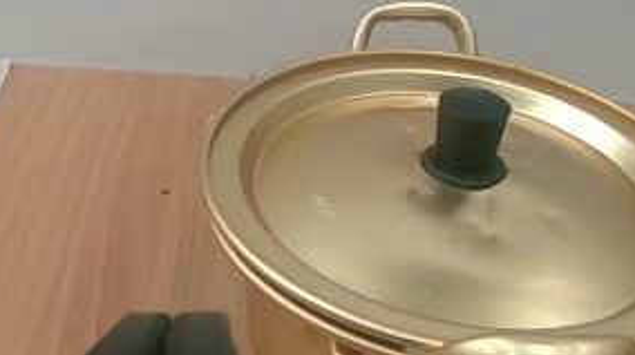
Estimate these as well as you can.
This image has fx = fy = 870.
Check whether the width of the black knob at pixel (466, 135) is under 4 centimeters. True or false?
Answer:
true
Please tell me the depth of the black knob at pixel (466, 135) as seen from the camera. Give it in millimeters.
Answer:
271 millimeters
